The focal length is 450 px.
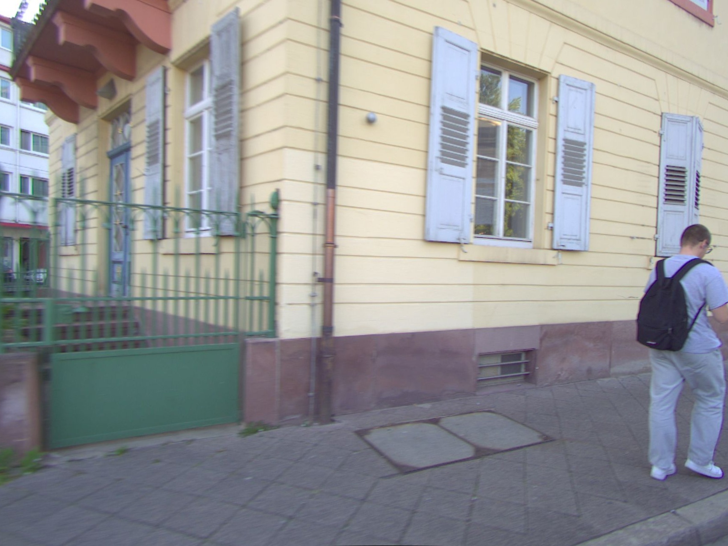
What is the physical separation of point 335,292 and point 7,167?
34823 millimetres

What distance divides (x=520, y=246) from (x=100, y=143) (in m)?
7.04

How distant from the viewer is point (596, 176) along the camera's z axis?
5.78 metres

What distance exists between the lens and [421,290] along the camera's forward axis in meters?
4.54

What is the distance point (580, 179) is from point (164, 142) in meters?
5.15

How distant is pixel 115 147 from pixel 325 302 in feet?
17.7

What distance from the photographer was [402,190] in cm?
441

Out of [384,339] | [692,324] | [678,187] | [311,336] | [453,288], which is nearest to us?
[692,324]

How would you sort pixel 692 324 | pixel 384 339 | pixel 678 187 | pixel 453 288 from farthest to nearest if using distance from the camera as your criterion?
pixel 678 187
pixel 453 288
pixel 384 339
pixel 692 324

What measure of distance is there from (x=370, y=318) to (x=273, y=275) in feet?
3.26

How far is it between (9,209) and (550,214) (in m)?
35.3

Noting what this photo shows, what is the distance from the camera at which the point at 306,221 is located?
3967mm

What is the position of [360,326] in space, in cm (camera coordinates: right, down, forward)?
(-3, 49, 425)

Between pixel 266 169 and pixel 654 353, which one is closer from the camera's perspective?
pixel 654 353

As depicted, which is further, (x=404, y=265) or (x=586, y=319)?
(x=586, y=319)

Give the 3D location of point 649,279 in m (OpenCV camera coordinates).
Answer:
(2.01, 0.05, 3.04)

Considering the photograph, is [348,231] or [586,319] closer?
[348,231]

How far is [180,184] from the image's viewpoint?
5707mm

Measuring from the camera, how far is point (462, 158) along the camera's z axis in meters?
4.56

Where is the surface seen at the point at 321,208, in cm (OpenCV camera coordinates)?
(-38, -56, 404)

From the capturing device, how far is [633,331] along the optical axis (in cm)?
299

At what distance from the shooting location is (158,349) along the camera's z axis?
5.71 meters

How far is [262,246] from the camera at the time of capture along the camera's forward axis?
403 centimetres
